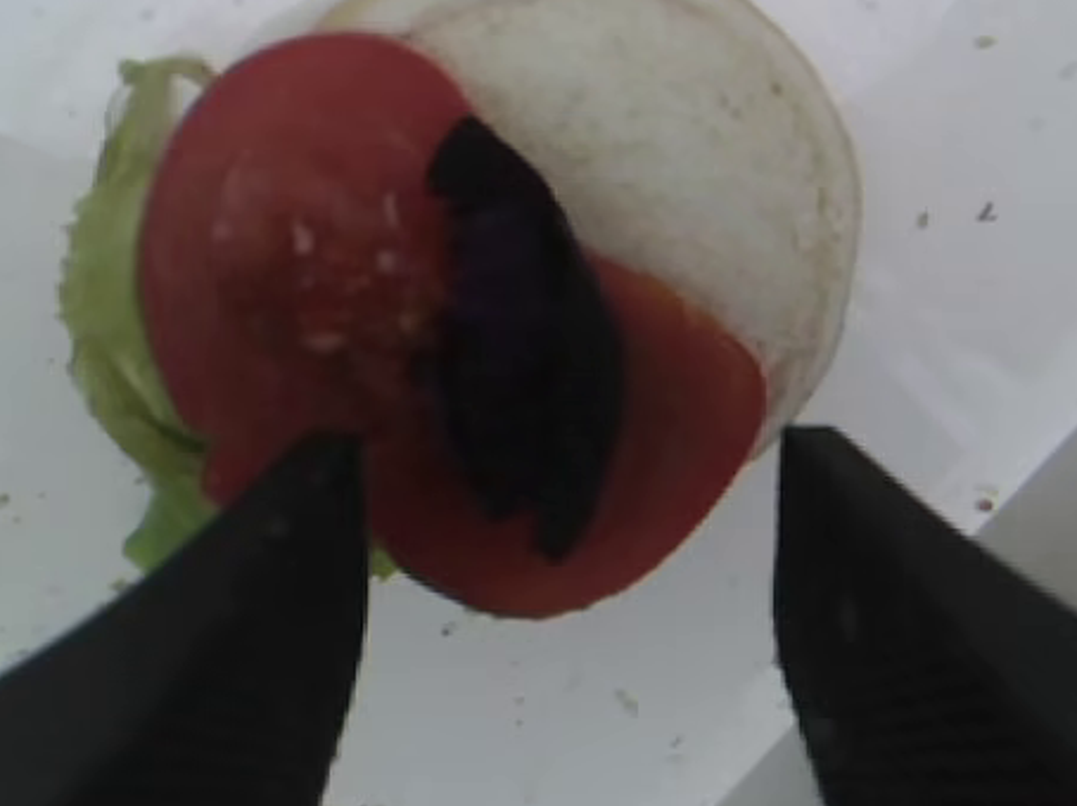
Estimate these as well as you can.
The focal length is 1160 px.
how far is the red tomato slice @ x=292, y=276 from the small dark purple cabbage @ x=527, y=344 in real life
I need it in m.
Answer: 0.031m
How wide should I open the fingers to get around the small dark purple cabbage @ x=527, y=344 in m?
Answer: 0.025m
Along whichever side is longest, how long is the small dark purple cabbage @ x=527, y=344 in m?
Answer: 0.050m
